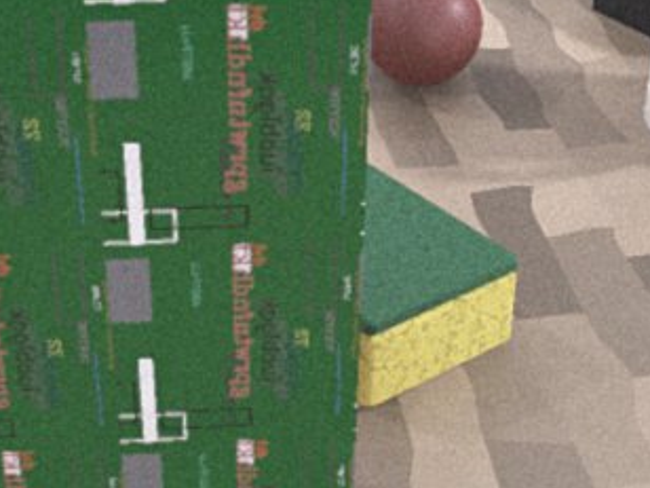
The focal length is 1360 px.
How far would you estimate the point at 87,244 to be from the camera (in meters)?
0.266

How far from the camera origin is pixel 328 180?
0.866 ft

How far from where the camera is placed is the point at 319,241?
0.890 ft

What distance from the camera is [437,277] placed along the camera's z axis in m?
0.447

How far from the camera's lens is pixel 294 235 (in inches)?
10.63

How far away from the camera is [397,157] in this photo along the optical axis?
58.8cm
